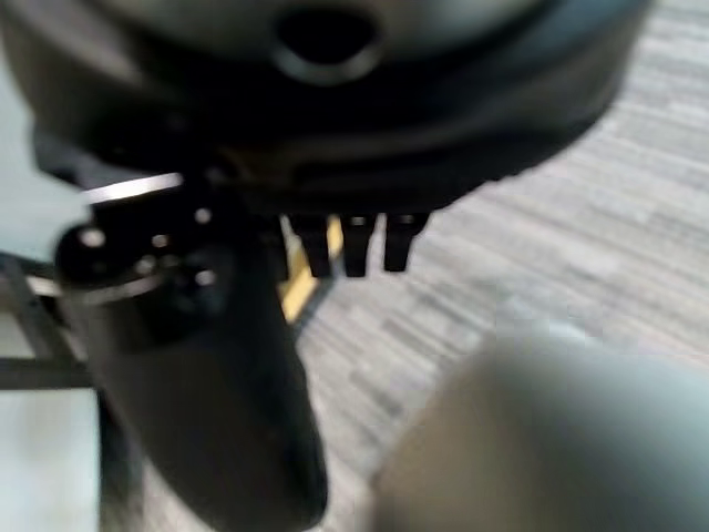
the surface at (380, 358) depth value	0.687 m
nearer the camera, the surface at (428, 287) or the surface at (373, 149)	the surface at (373, 149)
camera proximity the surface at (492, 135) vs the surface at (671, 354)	the surface at (492, 135)
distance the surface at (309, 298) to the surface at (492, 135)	0.759 m
